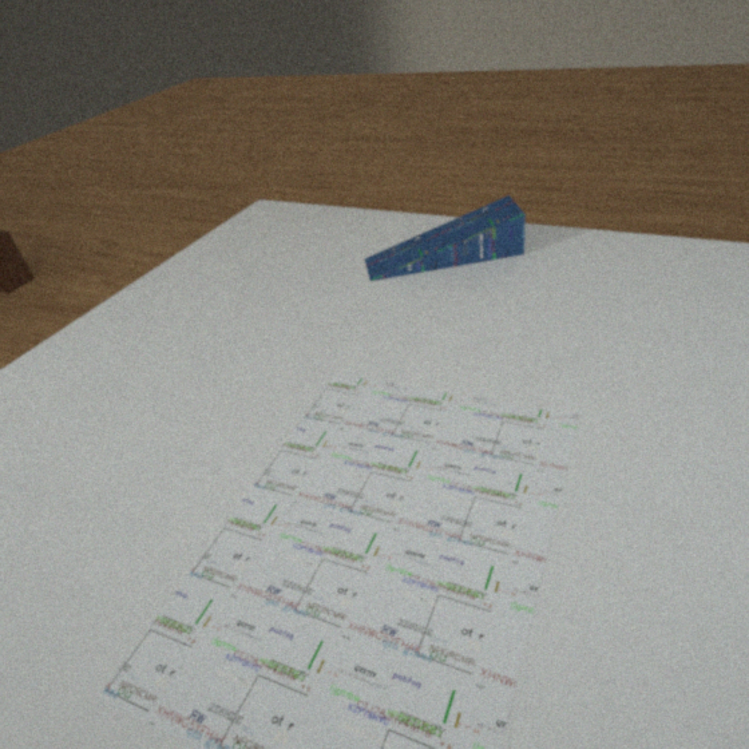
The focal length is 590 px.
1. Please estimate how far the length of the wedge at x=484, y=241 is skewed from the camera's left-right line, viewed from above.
7°
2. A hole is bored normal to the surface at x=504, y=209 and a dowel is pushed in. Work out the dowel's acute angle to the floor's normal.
15°
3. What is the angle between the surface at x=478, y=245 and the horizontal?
90°
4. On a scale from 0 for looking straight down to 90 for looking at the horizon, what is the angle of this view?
53°
